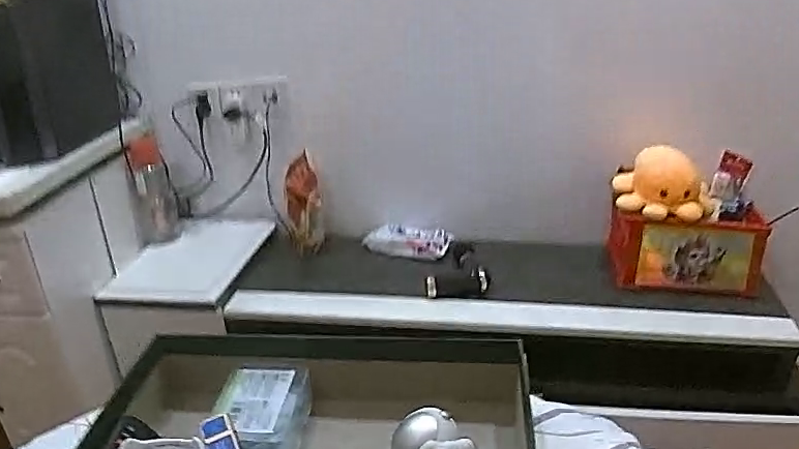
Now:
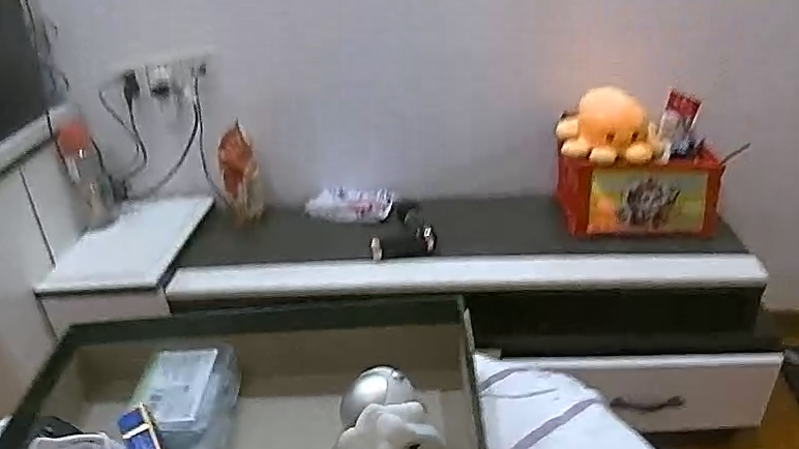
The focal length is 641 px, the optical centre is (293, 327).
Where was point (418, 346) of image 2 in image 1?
[478, 382]
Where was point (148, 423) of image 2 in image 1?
[230, 431]
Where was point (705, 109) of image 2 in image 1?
[755, 171]
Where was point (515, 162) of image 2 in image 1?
[570, 212]
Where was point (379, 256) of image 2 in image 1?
[433, 293]
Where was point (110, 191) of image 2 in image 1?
[175, 208]
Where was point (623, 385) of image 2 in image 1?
[659, 436]
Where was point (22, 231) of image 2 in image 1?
[87, 238]
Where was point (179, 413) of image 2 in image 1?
[258, 425]
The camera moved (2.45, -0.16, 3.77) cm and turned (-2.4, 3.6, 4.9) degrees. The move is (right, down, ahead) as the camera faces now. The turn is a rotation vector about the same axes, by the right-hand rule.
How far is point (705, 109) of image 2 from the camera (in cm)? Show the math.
Same point in image 1: (755, 171)
Lens distortion: too large to triangulate
Estimated depth ≈ 114.3 cm
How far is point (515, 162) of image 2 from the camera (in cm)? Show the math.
Same point in image 1: (570, 212)
Lens distortion: too large to triangulate
Estimated depth ≈ 132.2 cm
